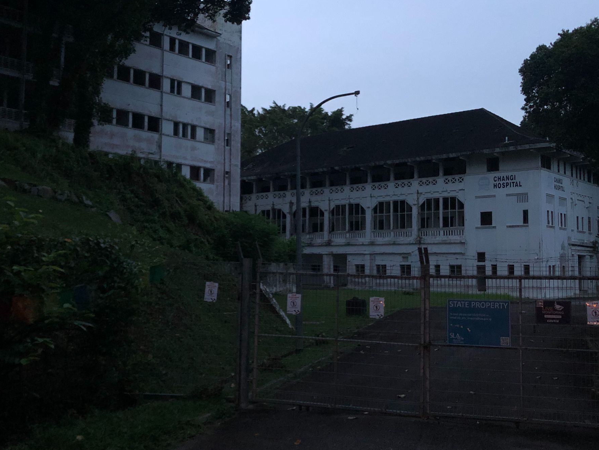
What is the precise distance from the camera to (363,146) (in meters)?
56.5

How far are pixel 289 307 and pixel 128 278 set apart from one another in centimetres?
250

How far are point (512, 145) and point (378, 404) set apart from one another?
38.1 m

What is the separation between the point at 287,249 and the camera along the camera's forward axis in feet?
118

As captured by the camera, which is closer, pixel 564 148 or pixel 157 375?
pixel 157 375

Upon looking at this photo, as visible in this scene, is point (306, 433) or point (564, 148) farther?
point (564, 148)

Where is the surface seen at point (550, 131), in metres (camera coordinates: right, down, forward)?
(12.70, -4.73, 32.30)

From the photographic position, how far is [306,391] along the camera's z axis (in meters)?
10.9

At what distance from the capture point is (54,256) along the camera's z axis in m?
7.83

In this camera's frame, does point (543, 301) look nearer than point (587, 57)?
Yes

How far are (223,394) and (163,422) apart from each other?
1.82 metres

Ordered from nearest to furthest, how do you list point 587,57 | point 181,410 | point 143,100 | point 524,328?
point 181,410
point 524,328
point 587,57
point 143,100

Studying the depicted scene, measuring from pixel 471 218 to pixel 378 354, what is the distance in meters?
38.4

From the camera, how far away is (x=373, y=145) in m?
55.6

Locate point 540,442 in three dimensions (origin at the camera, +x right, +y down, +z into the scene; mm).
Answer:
(3056, 2753, 8124)

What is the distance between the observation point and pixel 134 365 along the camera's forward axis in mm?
9812

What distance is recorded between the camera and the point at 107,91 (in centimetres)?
3978

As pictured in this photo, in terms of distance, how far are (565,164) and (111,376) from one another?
4543 centimetres

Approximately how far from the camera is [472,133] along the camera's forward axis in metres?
49.7

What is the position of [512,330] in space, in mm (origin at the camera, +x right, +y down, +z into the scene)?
(3875, 1909, 11623)

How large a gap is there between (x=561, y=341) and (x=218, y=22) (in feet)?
136

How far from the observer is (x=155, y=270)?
1099 cm

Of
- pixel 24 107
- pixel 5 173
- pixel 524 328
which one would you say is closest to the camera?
pixel 524 328
